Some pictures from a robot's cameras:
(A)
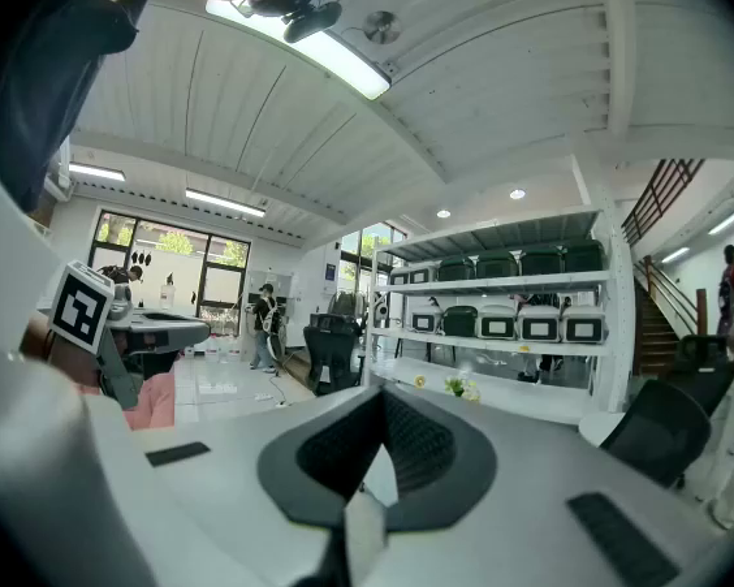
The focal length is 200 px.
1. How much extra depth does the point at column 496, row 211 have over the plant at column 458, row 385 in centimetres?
319 centimetres more distance.
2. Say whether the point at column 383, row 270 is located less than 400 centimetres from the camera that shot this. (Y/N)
N.
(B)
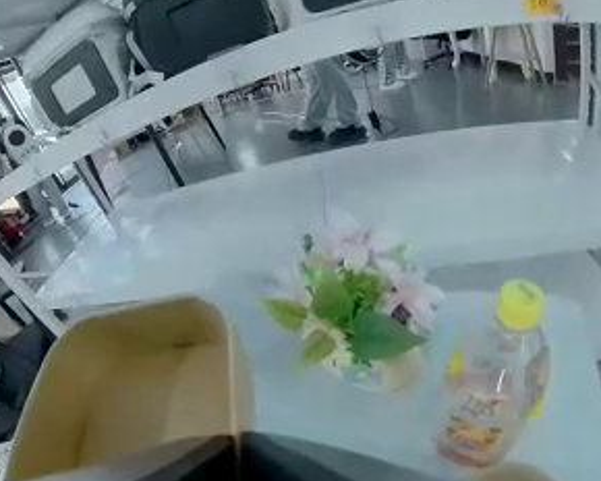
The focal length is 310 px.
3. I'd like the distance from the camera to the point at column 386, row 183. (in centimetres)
Approximately 81 centimetres.
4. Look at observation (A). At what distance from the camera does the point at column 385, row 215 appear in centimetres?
That's 281 centimetres.
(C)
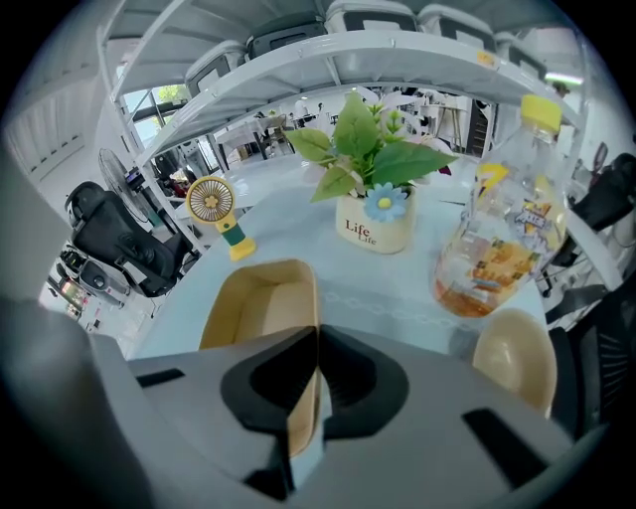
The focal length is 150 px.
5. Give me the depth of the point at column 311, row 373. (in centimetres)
It's roughly 9 centimetres from the lens.
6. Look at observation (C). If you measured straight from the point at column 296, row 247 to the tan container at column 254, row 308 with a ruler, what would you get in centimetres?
About 12 centimetres, straight-line.
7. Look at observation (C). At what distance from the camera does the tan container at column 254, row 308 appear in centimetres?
Estimated at 16 centimetres.
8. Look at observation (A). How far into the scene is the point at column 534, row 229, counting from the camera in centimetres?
Roughly 114 centimetres.
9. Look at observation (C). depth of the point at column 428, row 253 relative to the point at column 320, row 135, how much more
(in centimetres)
Looks like 6 centimetres.
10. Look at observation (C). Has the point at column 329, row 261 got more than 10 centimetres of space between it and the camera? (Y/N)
Y.
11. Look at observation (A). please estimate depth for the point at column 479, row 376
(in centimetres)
154 centimetres or so.
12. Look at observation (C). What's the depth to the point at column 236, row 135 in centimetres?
143 centimetres from the camera.
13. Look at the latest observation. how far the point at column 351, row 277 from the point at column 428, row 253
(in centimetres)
12 centimetres or so.
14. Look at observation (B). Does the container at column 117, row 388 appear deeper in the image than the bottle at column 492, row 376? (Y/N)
N.
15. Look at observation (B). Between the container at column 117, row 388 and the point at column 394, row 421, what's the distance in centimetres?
That's roughly 30 centimetres.
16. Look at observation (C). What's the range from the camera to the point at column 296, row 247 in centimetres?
Roughly 25 centimetres.
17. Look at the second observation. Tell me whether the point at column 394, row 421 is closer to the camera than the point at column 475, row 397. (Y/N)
N.
